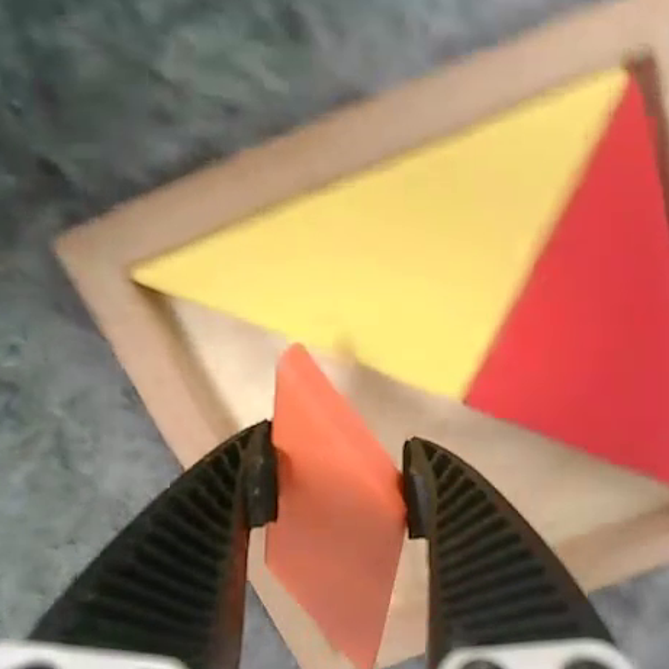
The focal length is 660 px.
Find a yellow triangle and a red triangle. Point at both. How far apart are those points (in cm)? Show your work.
Yellow triangle: at (395, 267), depth ~ 13.3 cm
Red triangle: at (589, 366), depth ~ 14.6 cm
Offset in the image plane ~ 4.8 cm
Depth offset = 14.6 - 13.3 = 1.3 cm
Distance = sqrt(offset in the image plane**2 + depth offset**2) = sqrt(4.8**2 + 1.3**2) = 5.0 cm
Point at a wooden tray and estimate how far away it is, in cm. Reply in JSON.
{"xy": [199, 366], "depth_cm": 14.1}
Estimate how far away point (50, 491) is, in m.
0.15
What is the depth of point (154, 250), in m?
0.13
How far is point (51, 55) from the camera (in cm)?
11.9
